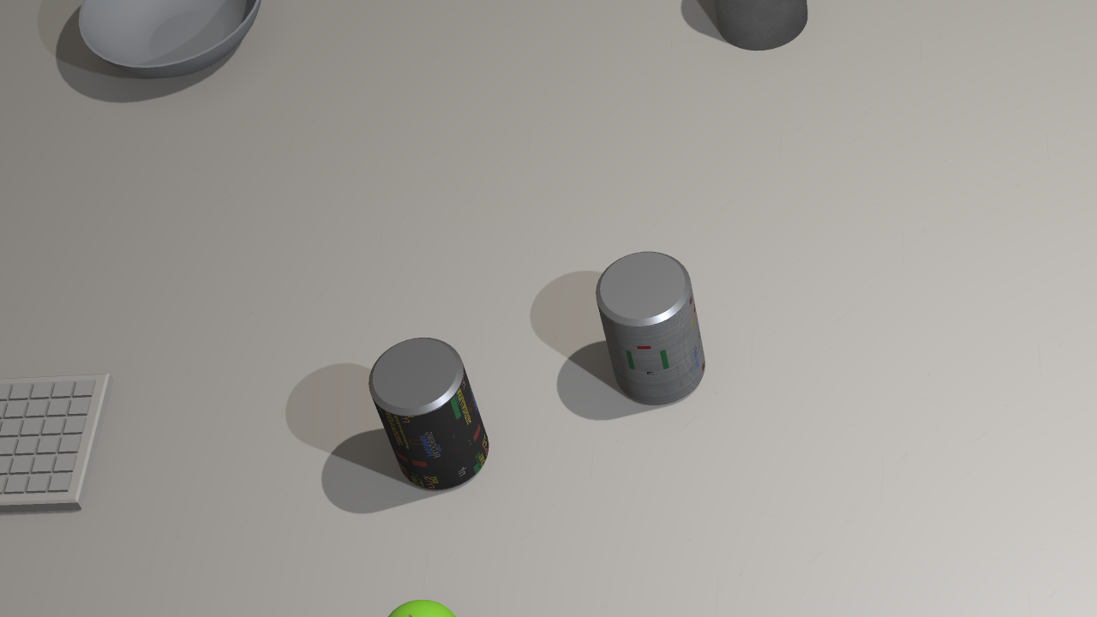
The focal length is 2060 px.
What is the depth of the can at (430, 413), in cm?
167.2
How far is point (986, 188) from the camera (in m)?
1.73
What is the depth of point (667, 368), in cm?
160.5
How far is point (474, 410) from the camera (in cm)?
159.5
